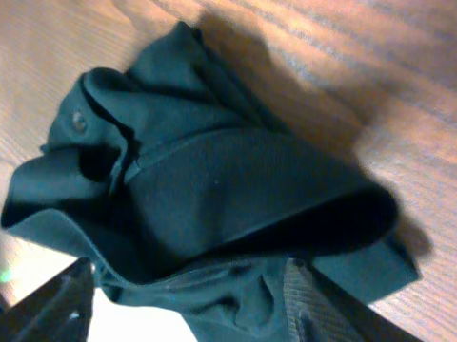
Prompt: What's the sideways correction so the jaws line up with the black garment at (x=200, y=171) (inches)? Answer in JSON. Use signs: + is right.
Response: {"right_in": 0.2}

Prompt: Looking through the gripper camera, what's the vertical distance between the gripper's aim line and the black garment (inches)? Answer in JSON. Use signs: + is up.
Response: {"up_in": 0.3}

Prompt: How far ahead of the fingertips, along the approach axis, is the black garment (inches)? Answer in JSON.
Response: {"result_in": 2.6}

